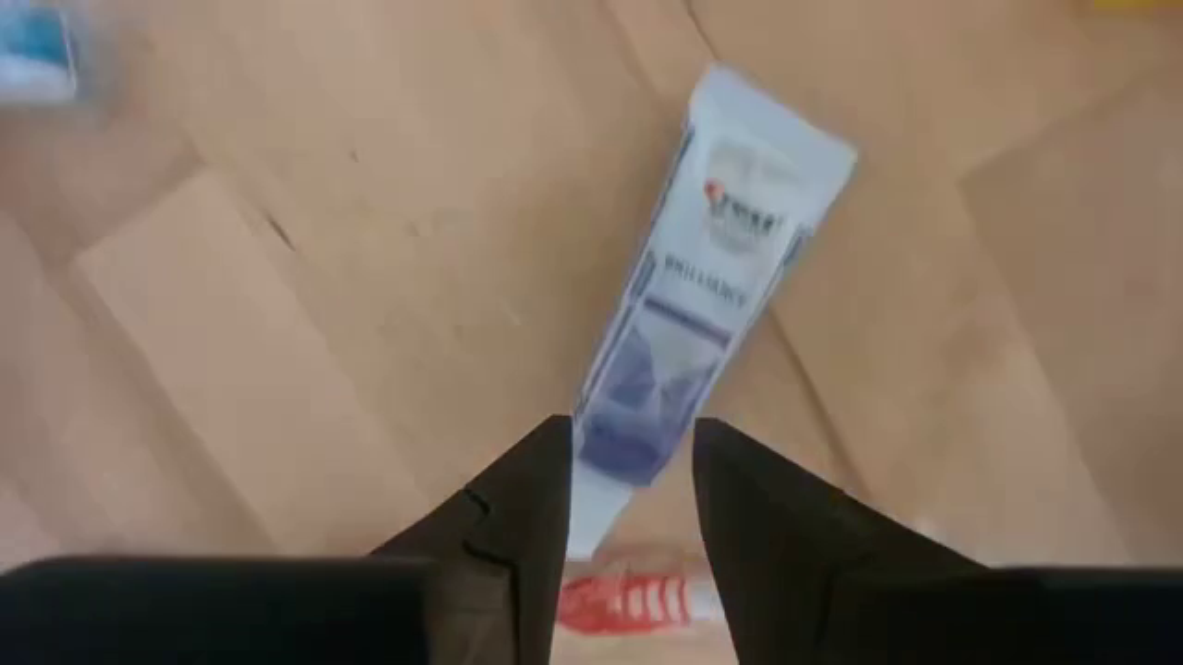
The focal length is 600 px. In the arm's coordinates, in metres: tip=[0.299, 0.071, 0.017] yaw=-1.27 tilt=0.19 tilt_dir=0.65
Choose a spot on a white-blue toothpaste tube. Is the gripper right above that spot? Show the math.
White-blue toothpaste tube: pixel (703, 316)
Spot straight below the gripper: (643, 424)
Gap right in the picture ≈ 0.011 m
Gap up in the picture ≈ 0.021 m
Picture right, in the arm's axes = (cos(yaw), sin(yaw)) = (cos(-1.27), sin(-1.27)) = (0.296, -0.955)
Picture up, in the arm's axes = (-sin(yaw), cos(yaw)) = (0.955, 0.296)
Move = gap right · picture right + gap up · picture up = 0.011 · (0.296, -0.955) + 0.021 · (0.955, 0.296) = (0.023, -0.004) m
New position = tip + move = (0.299, 0.071) + (0.023, -0.004) = (0.322, 0.067) m
Length of the move = √(0.023² + (-0.004)²) = 0.023 m
Lined up (within 0.02 m)? 0.023 ≥ 0.02, so no
